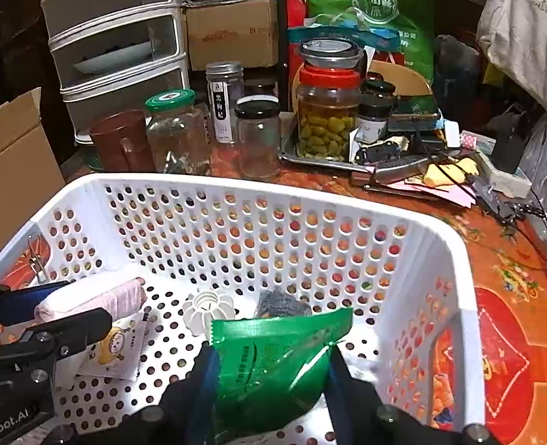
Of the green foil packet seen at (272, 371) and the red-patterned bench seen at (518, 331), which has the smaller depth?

green foil packet

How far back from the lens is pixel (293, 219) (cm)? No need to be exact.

21

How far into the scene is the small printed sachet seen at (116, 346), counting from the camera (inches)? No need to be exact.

9

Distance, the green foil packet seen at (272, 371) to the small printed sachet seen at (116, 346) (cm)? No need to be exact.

19

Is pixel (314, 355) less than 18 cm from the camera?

Yes.

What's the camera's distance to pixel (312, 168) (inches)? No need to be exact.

18

